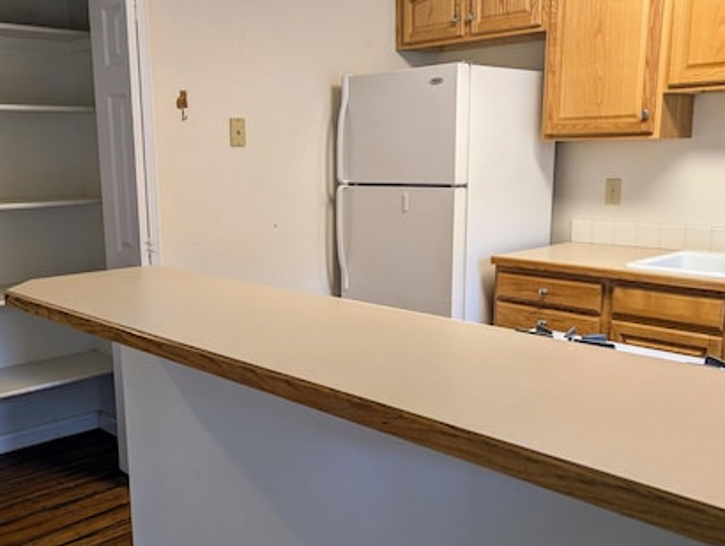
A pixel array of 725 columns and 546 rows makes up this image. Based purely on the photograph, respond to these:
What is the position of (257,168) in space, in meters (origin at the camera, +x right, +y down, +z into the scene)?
(-0.48, -0.47, 3.58)

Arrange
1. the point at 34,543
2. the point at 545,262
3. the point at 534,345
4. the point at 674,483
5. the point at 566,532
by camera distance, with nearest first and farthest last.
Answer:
the point at 674,483 < the point at 566,532 < the point at 534,345 < the point at 34,543 < the point at 545,262

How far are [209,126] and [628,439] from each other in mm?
2795

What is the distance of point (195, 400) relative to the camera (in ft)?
5.69

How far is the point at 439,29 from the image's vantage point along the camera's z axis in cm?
393

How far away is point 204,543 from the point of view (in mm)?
1772

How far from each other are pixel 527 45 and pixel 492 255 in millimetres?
1073

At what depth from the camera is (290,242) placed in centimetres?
376

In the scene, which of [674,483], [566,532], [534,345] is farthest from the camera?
[534,345]

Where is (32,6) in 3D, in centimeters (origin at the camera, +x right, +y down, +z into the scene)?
(-144, -116, 343)

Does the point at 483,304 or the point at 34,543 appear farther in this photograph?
the point at 483,304

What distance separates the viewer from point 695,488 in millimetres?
736

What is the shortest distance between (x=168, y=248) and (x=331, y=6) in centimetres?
142

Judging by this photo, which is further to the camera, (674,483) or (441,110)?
(441,110)

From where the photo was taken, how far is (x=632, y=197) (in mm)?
3638

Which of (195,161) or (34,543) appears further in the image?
(195,161)

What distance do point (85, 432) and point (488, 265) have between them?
2093mm

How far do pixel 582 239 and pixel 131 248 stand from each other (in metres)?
2.13

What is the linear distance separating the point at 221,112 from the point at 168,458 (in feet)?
6.37

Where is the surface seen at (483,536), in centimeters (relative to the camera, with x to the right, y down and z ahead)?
(19, 41, 121)

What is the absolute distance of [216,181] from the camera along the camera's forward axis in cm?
341

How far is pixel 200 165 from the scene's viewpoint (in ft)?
11.0

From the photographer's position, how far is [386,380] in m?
1.07
